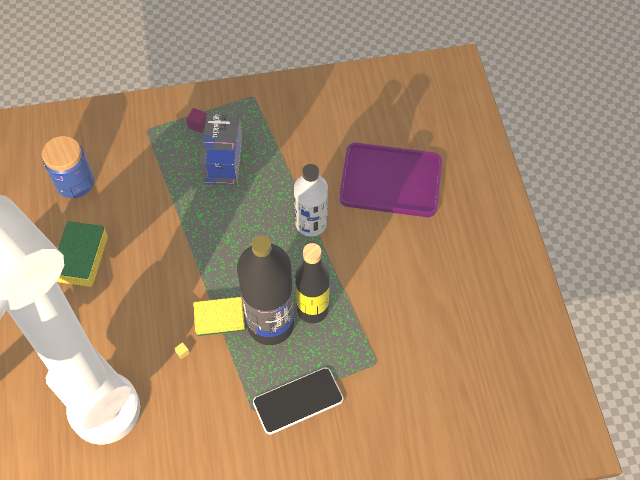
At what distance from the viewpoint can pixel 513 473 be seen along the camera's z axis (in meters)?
1.492

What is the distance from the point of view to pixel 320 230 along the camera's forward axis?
67.00 inches

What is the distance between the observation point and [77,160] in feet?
5.471

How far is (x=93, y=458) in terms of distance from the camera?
150.2cm

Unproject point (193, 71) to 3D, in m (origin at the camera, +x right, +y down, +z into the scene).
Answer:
(-0.434, -0.578, 2.993)

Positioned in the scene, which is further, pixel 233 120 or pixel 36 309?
pixel 233 120

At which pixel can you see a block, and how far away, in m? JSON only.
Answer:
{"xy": [196, 120], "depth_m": 1.804}

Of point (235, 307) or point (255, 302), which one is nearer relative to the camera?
point (255, 302)

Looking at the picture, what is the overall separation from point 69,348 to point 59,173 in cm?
54.8

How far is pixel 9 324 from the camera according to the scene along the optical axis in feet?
5.318

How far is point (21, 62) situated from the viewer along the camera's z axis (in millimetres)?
3010

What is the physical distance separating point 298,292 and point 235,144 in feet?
1.185

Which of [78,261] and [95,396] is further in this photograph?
[78,261]

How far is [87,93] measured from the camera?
9.666 ft

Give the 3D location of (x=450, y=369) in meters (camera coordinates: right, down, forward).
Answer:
(0.237, 0.235, 1.581)

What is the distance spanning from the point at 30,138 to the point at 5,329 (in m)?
0.431

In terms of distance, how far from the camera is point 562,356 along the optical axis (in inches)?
62.75

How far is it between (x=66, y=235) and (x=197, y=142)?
33.6 centimetres
